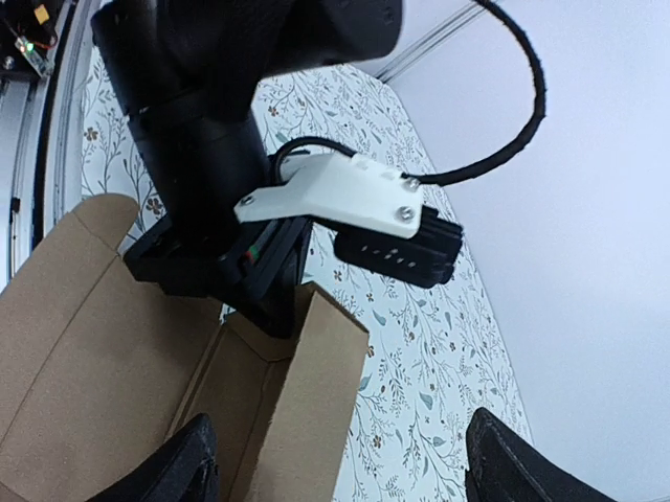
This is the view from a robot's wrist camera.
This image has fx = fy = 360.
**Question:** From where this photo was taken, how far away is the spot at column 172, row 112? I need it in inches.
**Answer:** 4.8

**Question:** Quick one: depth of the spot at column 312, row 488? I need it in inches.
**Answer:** 5.4

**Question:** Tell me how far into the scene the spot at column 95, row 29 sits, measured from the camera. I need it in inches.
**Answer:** 4.1

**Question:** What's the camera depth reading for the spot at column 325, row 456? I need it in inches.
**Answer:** 6.0

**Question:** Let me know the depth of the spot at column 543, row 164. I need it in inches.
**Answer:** 24.8

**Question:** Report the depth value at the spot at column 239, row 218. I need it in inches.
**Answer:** 5.6

